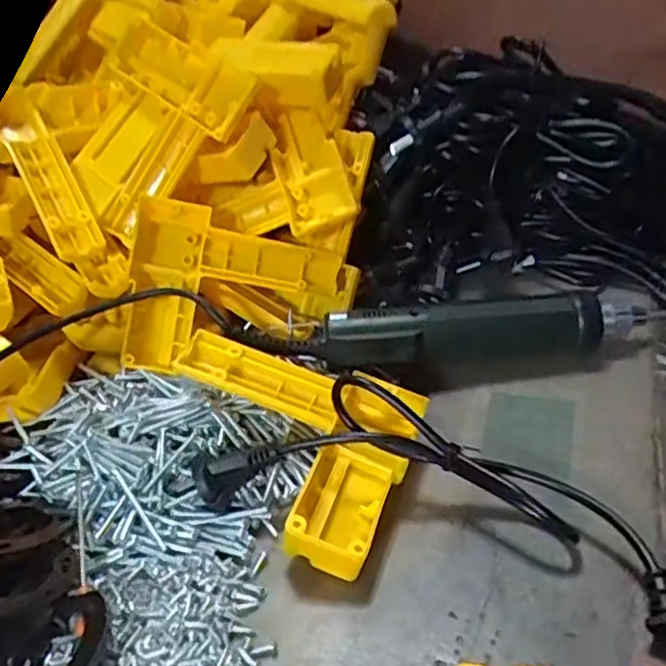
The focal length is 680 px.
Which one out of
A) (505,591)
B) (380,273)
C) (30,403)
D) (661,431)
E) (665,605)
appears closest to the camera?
(665,605)

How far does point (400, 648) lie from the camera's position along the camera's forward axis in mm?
315

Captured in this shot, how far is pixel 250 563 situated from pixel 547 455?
18.1cm

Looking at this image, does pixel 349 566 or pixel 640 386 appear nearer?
pixel 349 566

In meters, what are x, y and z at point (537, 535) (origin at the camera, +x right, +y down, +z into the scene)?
(0.107, 0.105, 0.355)

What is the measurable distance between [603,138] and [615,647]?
1.186ft

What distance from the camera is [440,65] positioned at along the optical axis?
1.980ft

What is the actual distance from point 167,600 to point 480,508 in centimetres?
17.0

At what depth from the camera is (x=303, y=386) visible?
40.8 centimetres

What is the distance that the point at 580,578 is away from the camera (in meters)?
0.333

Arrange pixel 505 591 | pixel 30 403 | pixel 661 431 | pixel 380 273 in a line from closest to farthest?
1. pixel 505 591
2. pixel 661 431
3. pixel 30 403
4. pixel 380 273

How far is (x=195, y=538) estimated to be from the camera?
0.369 meters

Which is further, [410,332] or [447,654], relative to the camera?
[410,332]

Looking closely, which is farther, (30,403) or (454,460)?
(30,403)

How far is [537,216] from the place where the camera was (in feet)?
1.853

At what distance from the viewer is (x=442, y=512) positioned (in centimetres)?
37.5

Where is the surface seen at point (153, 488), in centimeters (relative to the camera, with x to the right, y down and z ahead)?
(-10.2, 8.8, 38.6)

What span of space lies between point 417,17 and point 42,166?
670 millimetres

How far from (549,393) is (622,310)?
0.258 feet

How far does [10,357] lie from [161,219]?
14.0cm

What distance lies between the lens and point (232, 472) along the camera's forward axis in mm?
371

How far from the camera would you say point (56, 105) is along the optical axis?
1.740 feet

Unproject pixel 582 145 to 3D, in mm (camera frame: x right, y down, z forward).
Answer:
(191, -143, 521)
